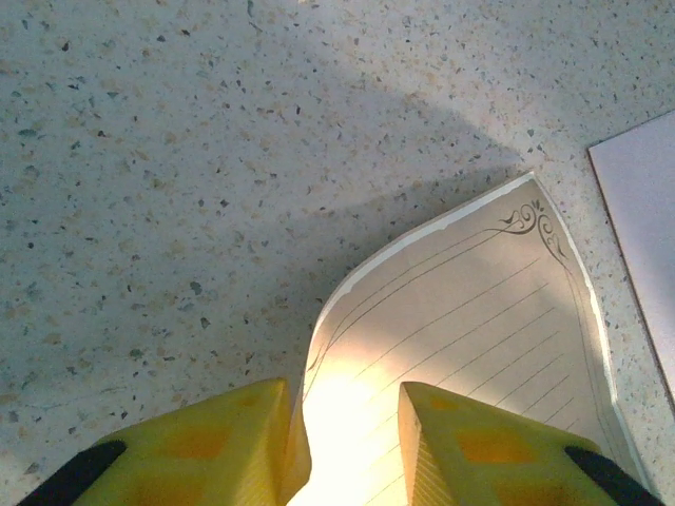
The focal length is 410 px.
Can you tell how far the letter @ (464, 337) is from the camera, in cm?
It's 16.4cm away.
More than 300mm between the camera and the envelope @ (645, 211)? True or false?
False
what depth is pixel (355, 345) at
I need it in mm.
Looks like 144mm.
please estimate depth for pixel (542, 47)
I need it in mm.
Roughly 207mm.
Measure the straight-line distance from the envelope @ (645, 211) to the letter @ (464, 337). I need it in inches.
Just about 5.9in.
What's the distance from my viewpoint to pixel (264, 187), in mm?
It's about 146mm away.
